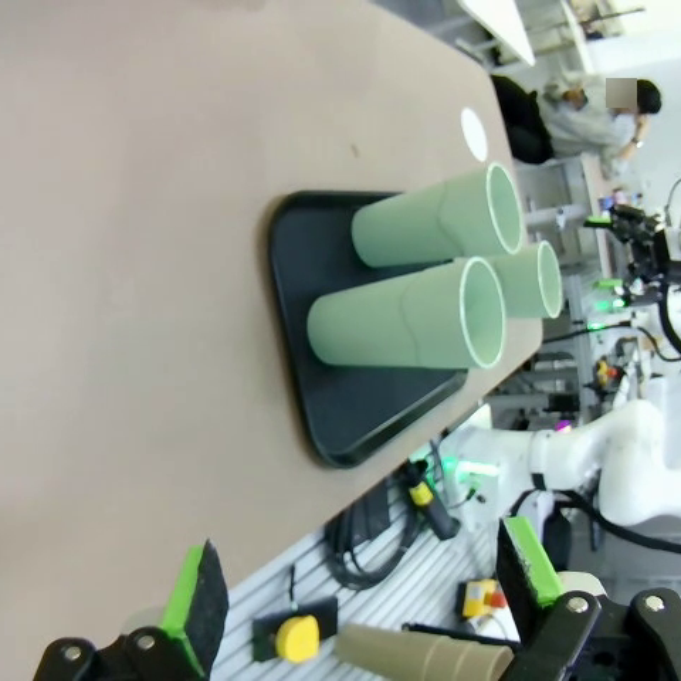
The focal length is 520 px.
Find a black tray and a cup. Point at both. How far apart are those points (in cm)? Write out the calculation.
Black tray: at (353, 407), depth ≈ 51.3 cm
Cup: at (467, 216), depth ≈ 43.4 cm
Difference across the image ≈ 20.0 cm
Depth difference = 51.3 - 43.4 = 7.9 cm
Distance = √(difference across the image² + depth difference²) = √(20.0² + 7.9²) = 21.5 cm
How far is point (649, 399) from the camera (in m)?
2.12
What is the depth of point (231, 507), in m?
0.39
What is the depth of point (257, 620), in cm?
57.7
